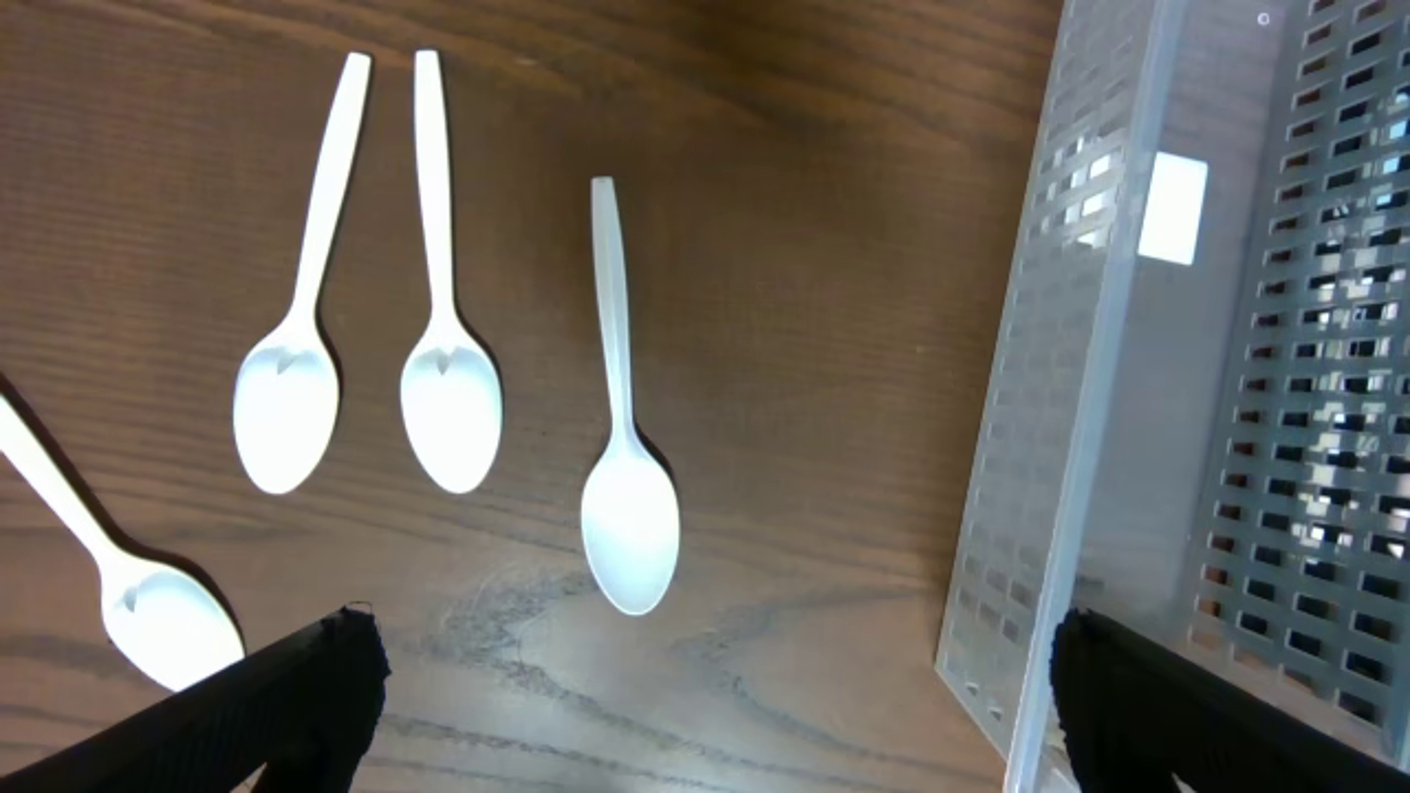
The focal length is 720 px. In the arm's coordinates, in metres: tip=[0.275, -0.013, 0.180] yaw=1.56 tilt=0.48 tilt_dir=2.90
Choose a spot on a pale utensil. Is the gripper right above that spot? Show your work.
Pale utensil: at (628, 494)
Going straight down, the gripper lands at: (651, 486)
Gap right in the picture ≈ -0.009 m
Gap up in the picture ≈ -0.003 m
Picture right, in the arm's axes = (cos(yaw), sin(yaw)) = (cos(1.56), sin(1.56)) = (0.011, 1.000)
Picture up, in the arm's axes = (-sin(yaw), cos(yaw)) = (-1.000, 0.011)
Move = gap right · picture right + gap up · picture up = -0.009 · (0.011, 1.000) + (-0.003) · (-1.000, 0.011) = (0.003, -0.009) m
Target = tip + move = (0.275, -0.013) + (0.003, -0.009) = (0.278, -0.022) m
Length of the move = √(0.003² + (-0.009)²) = 0.009 m
Lined up (within 0.02 m)? 0.009 < 0.02, so yes
